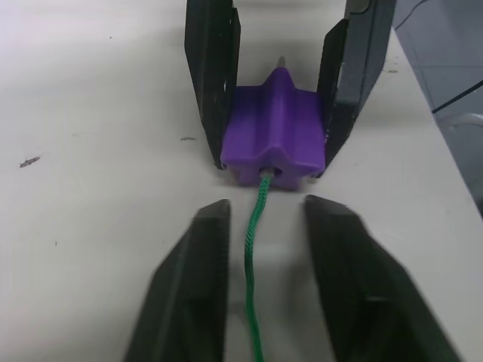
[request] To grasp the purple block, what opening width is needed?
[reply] Around 3.0 centimeters, I'd say.
